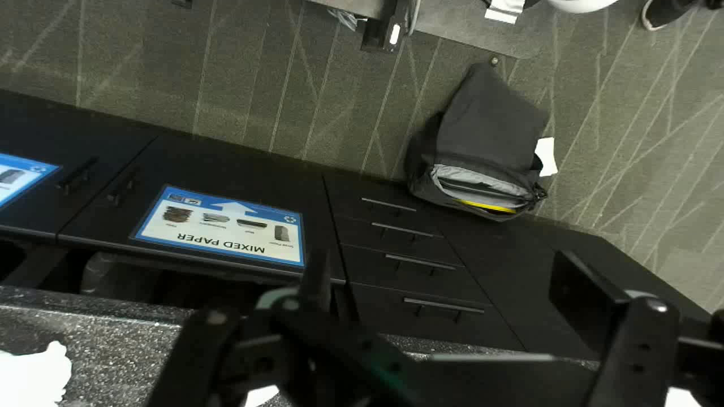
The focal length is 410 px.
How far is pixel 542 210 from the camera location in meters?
1.59

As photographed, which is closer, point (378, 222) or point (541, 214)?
point (378, 222)

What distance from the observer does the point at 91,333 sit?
49.1cm

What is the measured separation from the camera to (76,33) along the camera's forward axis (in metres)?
1.08

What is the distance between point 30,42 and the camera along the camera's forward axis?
1.08 metres

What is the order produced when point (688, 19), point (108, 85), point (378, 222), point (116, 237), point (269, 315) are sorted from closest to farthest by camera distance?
point (269, 315), point (116, 237), point (378, 222), point (108, 85), point (688, 19)

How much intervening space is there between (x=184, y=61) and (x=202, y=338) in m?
1.23

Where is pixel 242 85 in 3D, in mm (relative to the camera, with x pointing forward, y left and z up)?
(1199, 351, 350)

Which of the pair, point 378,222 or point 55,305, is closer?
point 55,305

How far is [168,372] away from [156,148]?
106.6cm

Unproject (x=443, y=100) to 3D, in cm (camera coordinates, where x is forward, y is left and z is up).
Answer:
(132.6, -25.4, 33.6)

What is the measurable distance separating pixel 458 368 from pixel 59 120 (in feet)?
4.00

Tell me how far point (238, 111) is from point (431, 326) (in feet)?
2.85

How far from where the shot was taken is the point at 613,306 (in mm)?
124

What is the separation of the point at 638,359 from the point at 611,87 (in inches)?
63.83

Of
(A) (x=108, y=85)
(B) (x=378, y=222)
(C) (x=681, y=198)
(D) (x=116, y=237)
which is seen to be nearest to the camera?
(D) (x=116, y=237)

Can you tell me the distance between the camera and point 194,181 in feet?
3.03

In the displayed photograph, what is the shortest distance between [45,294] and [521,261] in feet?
3.23

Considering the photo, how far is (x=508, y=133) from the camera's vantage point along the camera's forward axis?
1321 mm

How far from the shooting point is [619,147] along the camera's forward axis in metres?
1.53

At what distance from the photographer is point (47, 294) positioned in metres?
0.49

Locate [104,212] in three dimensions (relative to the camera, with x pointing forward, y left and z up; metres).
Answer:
(0.705, 0.440, -0.012)

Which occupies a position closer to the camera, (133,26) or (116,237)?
(116,237)
